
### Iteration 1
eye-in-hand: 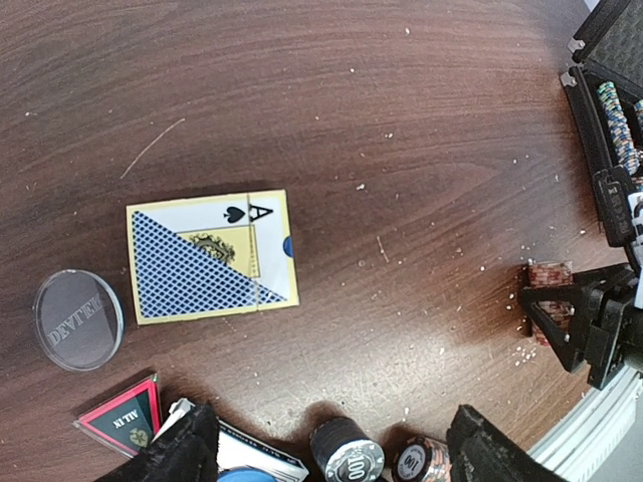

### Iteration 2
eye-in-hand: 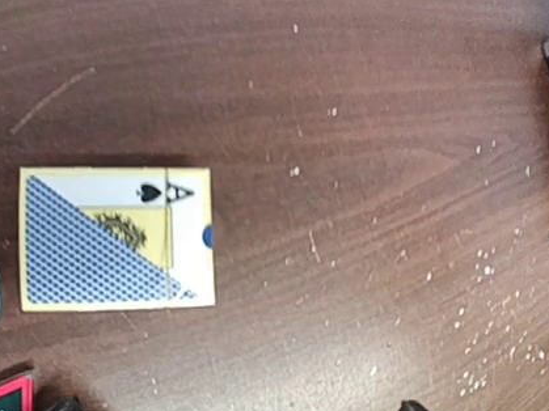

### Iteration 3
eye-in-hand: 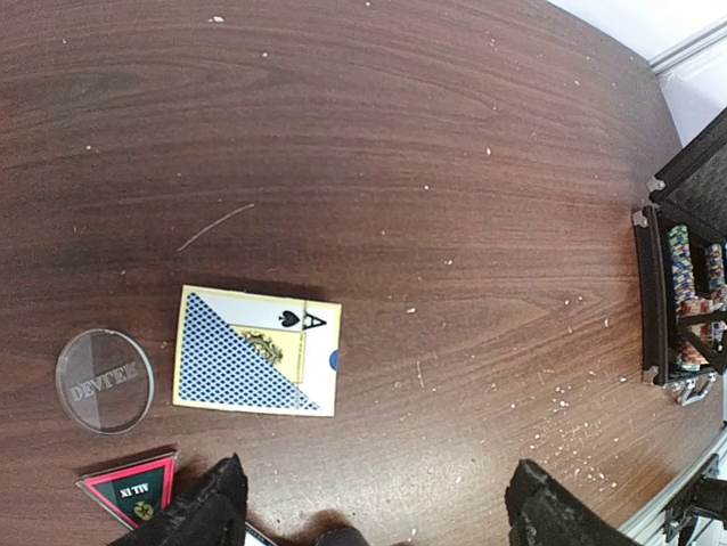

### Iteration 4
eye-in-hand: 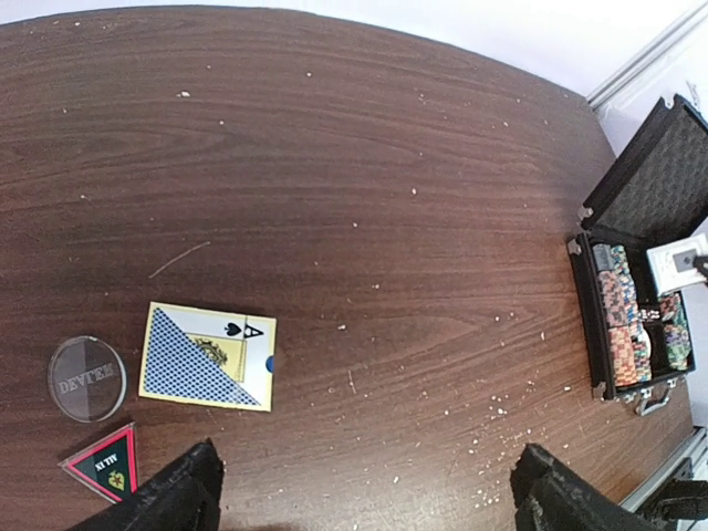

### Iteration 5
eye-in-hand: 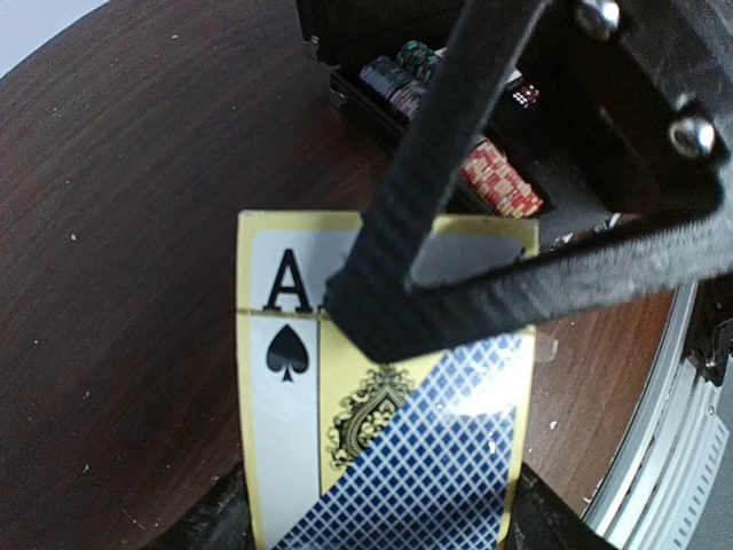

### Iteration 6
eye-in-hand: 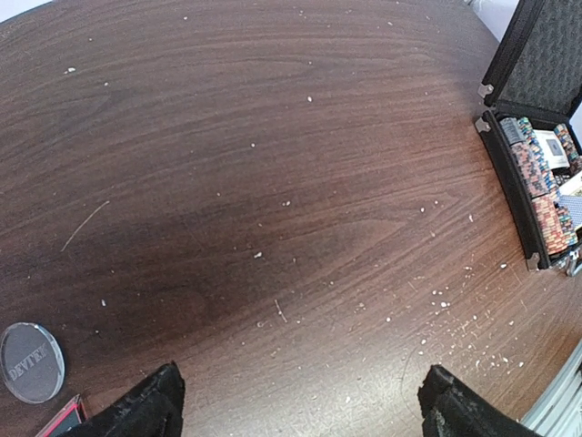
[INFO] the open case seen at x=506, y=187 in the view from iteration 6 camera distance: 0.310 metres
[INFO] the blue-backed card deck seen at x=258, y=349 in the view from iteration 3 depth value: 0.200 metres
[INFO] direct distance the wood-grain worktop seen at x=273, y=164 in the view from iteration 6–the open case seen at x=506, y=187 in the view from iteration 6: 0.280 metres
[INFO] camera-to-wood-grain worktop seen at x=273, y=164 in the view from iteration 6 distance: 0.249 metres
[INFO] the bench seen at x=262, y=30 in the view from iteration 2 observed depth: 0.254 metres
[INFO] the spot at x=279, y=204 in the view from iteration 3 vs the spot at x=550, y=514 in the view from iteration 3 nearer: the spot at x=550, y=514 in the view from iteration 3
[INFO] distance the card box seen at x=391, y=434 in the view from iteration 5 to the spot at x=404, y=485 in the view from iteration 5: 0.013 metres
